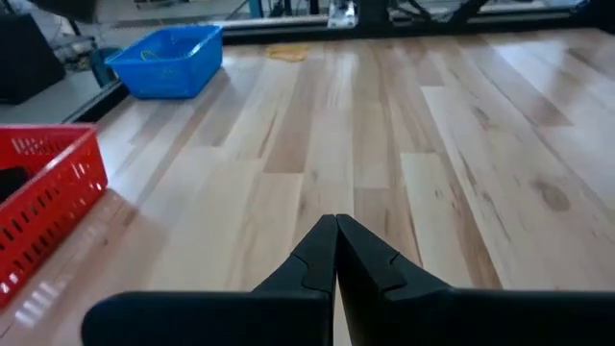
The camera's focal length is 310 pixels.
Relative to my fingers, the red basket at 64,200 is on my left.
The photo places the blue basket at 165,67 at a depth of 386 millimeters.
From where the picture was taken, the red basket at 64,200 is about 237 millimeters away.
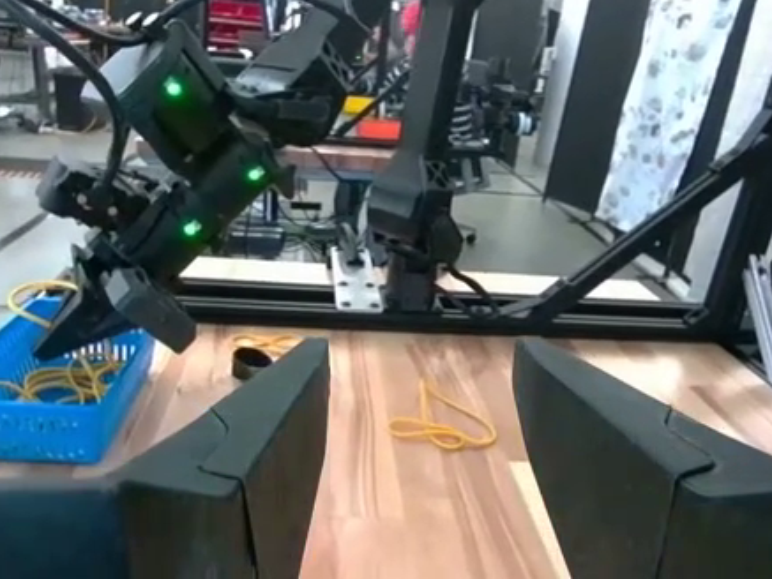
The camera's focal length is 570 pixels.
Relative to my fingers, the blue basket at 2,428 is on my left.
The photo places the blue basket at 2,428 at a depth of 364 millimeters.
